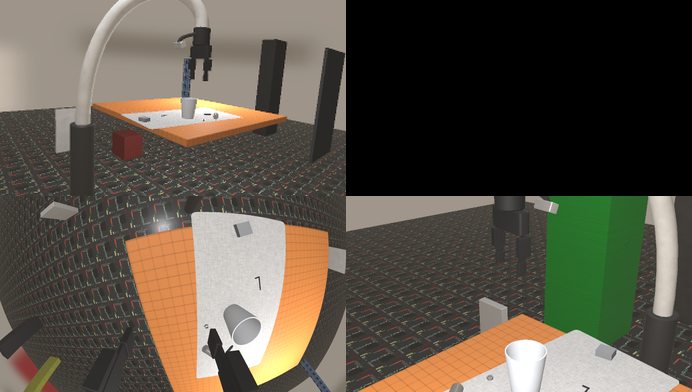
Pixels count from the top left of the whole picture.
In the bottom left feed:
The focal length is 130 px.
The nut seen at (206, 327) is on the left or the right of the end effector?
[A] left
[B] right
[B] right
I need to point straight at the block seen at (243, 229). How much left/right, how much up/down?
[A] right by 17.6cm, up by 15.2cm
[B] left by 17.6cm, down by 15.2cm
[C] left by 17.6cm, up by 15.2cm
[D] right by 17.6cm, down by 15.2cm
[A] right by 17.6cm, up by 15.2cm
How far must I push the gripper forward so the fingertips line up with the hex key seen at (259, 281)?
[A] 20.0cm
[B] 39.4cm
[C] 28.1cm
[A] 20.0cm
